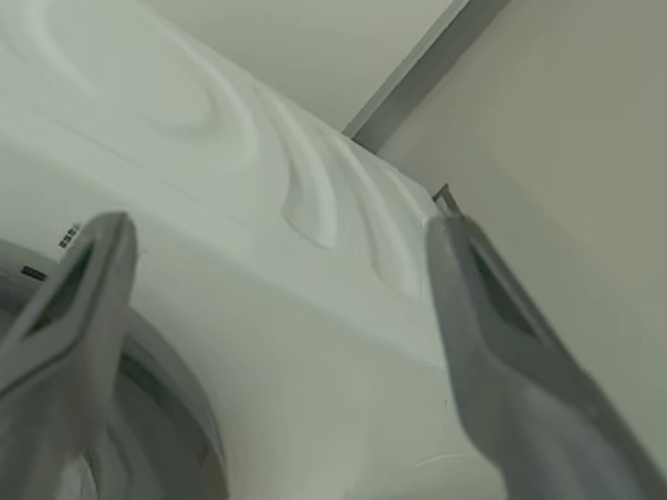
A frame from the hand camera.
How much further away from here is the point at x=351, y=98 than the point at x=256, y=107? I need it in inches. Round it.
12 inches
How much further away from here is the point at x=582, y=286 than the point at x=248, y=322? I need it in inches. Round it.
10 inches
How much further away from here is the point at x=455, y=40 than the point at x=146, y=353? I need it in inches. Round it.
28 inches
how far away is the point at x=458, y=190 from the camera in this shot
I need it in inches. Round it.
39 inches
How far is it from the point at x=458, y=190 over to the point at x=256, y=107? I need it in inches. Round it.
12 inches
Give the 3D distance separating the point at x=455, y=40 and the point at x=351, y=98. I need it in inches. Round it.
8 inches
